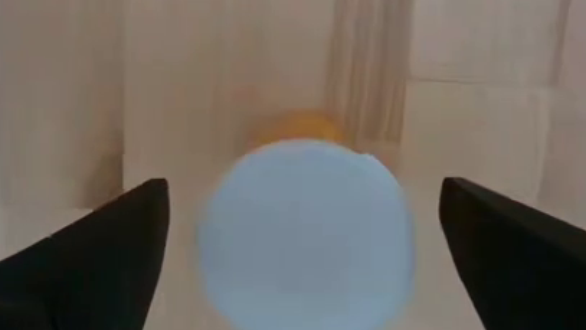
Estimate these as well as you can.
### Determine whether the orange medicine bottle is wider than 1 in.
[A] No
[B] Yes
B

